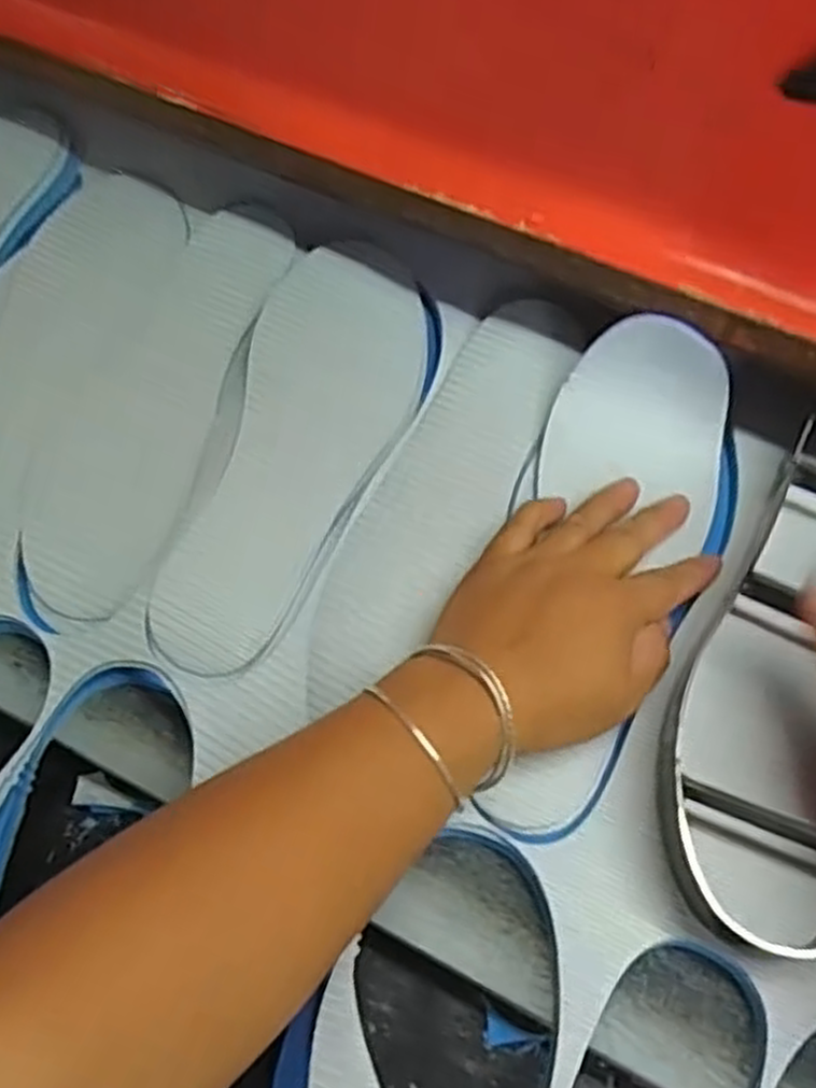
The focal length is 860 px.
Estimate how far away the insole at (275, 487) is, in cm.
44.6
